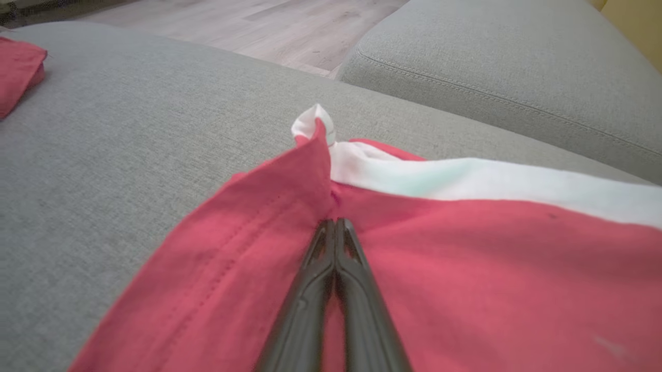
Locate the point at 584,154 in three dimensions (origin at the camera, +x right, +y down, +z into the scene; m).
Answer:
(0.322, -0.067, 0.312)

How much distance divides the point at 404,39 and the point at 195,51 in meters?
0.300

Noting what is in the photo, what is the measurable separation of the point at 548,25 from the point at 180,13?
176.5cm

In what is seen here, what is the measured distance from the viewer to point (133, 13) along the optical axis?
4.560 ft

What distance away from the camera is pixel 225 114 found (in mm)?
178

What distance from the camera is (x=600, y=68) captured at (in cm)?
36.2

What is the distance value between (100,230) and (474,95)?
408 millimetres

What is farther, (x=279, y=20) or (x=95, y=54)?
(x=279, y=20)

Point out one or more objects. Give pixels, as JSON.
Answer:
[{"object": "white band", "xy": [465, 181]}]

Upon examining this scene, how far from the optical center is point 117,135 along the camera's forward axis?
0.155m

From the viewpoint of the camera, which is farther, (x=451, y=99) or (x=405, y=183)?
(x=451, y=99)

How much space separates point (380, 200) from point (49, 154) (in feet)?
0.631

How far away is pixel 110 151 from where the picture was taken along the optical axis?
0.476ft

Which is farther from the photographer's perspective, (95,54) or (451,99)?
(451,99)

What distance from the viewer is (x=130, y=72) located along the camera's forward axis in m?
0.213

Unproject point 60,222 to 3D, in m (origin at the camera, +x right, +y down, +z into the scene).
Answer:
(-0.127, 0.007, 0.114)

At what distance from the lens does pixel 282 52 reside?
114.9 cm

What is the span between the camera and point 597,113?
1.001 ft
